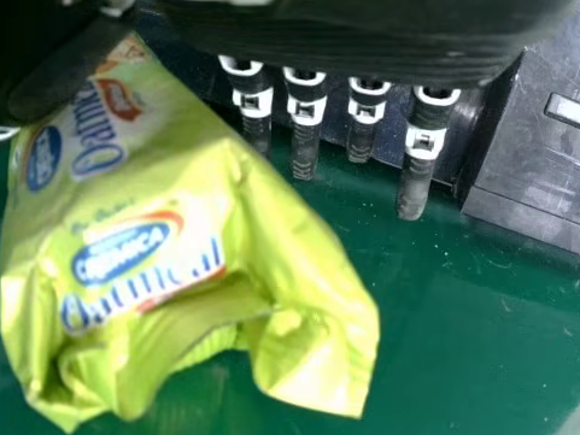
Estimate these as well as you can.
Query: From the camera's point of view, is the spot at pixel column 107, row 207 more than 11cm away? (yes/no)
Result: No.
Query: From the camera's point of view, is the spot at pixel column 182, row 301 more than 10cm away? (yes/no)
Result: No.
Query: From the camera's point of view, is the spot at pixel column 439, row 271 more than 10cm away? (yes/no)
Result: Yes.
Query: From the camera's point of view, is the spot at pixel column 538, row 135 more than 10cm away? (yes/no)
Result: Yes.
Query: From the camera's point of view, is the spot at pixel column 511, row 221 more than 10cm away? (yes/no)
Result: Yes.
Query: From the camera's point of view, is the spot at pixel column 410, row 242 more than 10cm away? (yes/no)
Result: Yes.
